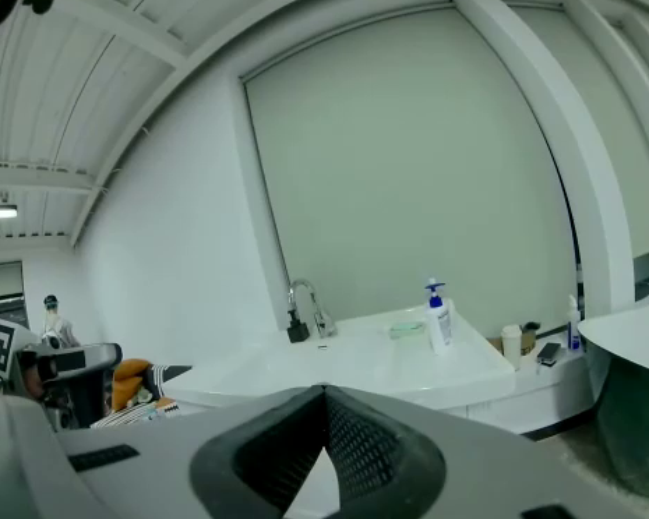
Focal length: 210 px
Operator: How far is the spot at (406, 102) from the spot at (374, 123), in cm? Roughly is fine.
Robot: 20cm
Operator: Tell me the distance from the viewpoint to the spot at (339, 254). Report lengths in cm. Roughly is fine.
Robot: 106cm
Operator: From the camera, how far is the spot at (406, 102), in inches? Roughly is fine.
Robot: 37in
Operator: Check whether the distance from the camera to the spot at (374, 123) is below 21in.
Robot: no
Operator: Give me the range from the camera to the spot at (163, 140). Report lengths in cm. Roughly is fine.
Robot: 135cm
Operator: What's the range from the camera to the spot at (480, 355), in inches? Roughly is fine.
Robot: 14in
